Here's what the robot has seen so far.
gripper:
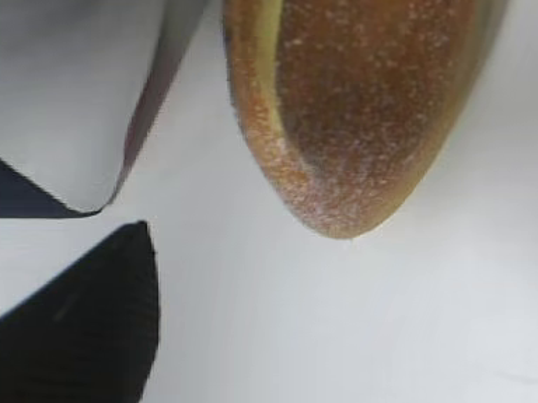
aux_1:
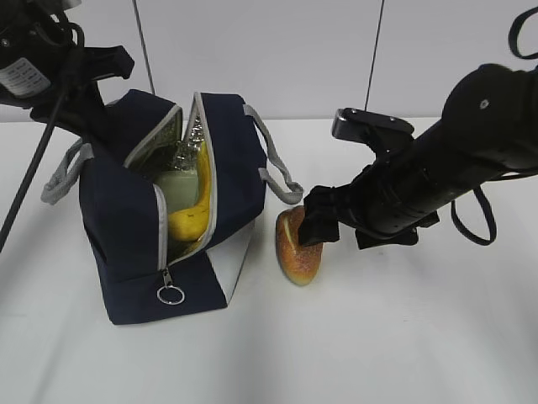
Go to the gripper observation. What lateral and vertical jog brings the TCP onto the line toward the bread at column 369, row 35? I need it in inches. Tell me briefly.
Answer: About 0.1 inches right and 1.1 inches up.
